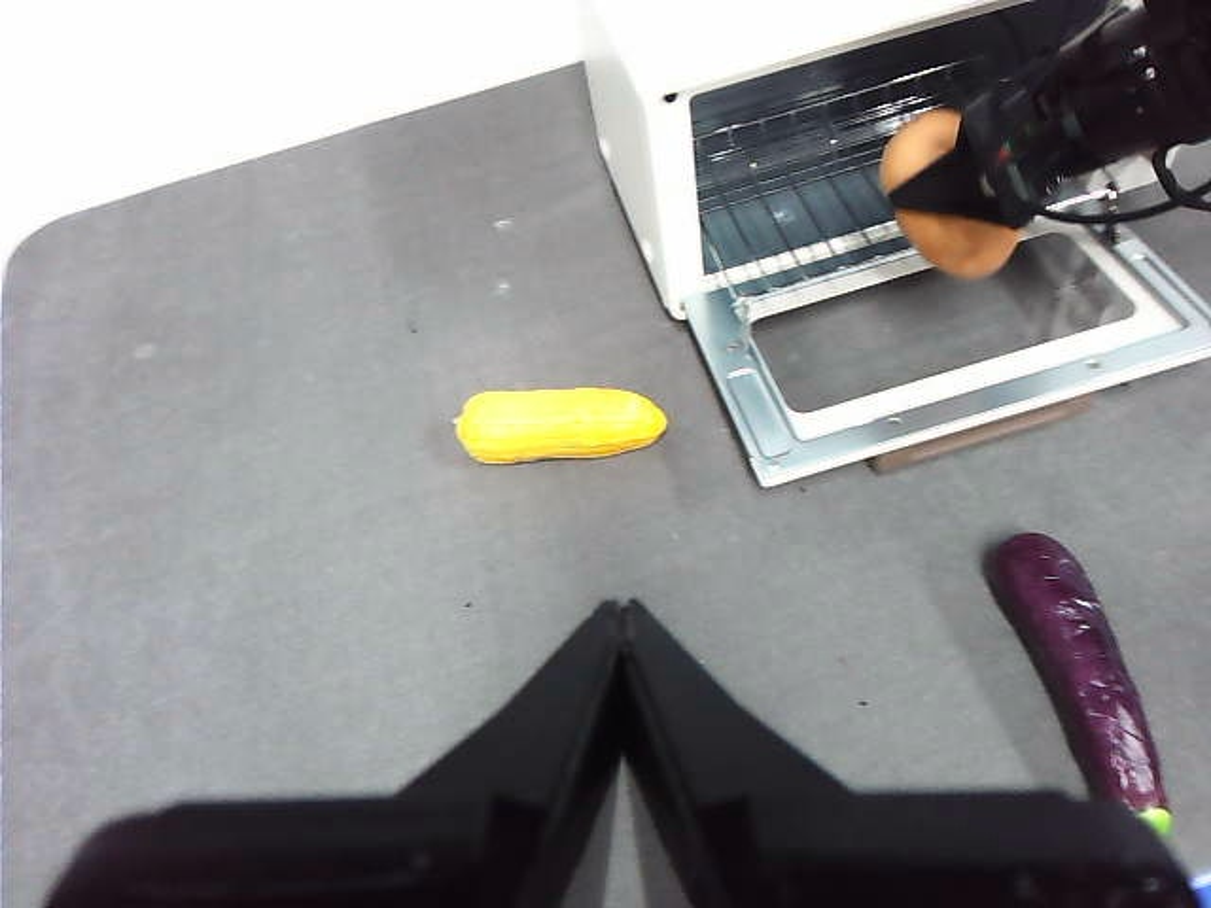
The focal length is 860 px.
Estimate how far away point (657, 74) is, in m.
0.45
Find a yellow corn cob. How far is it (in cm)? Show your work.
Position in the image: (506, 426)
Endpoints: (456, 429), (664, 420)
Size in the image = sqrt((664 - 456)**2 + (429 - 420)**2) = 208 px
Real size ~ 13.5 cm
Distance = focal length * real size / size in the image = 860 * 13.5 / 208 = 55.8 cm
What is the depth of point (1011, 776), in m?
0.43
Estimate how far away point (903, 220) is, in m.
0.49
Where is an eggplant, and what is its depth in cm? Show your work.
Position in the image: (1049, 600)
Endpoints: (1052, 703), (1125, 668)
Size in the image = sqrt((1125 - 1052)**2 + (703 - 668)**2) = 81 px
Real size ~ 3.9 cm
Distance = focal length * real size / size in the image = 860 * 3.9 / 81 = 41.4 cm
